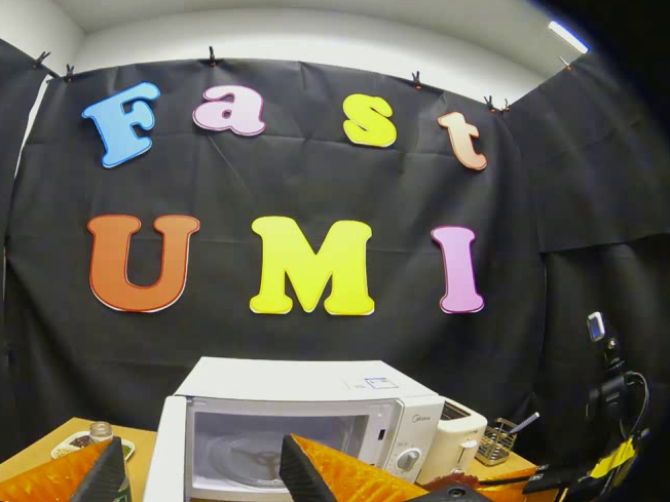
Input: What's the camera's distance to the spot at (305,281)? (in cm) Use a full sentence.
Output: The camera sees the spot at (305,281) at a depth of 84.8 cm.
Input: How much more distant than the spot at (298,466) is the spot at (294,190)? (in cm) Use a full sentence.
Output: The spot at (294,190) is more remote from the camera than the spot at (298,466) by 80.5 cm.
Input: how far away is the spot at (229,281) from the camera in this shot
(in cm) Use a full sentence.
Output: The depth of the spot at (229,281) is 78.9 cm.
